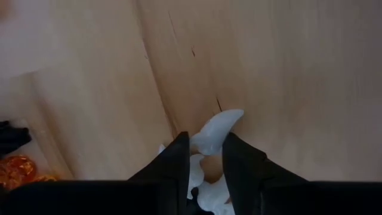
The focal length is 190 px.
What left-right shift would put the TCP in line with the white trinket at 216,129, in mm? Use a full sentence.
I need to move sideways to line up with the white trinket at 216,129, and the move is 3 mm to the right.
